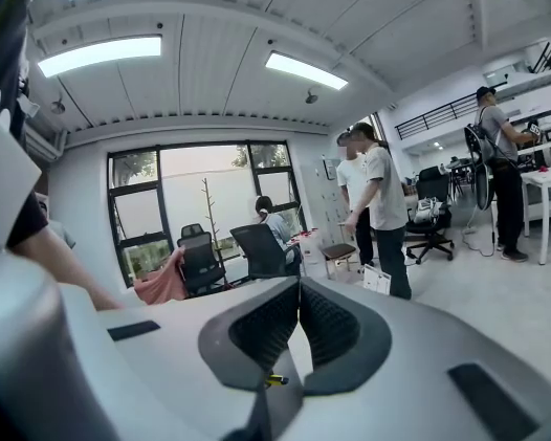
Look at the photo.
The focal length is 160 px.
How far off is the spot at pixel (221, 207) from whoever took this picture?
Options: 2.00 m | 2.95 m
2.95 m
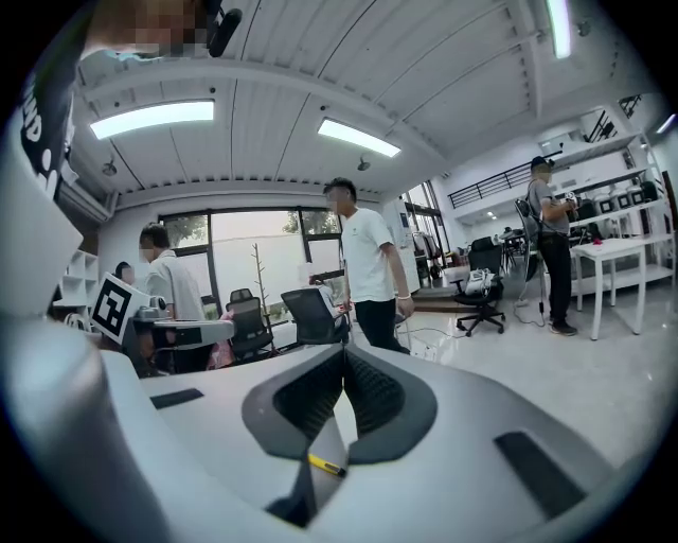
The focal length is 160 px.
How far off is the spot at pixel (201, 278) from whoever took this picture?
Options: 8.49 m | 2.18 m | 16.74 m | 4.31 m
2.18 m
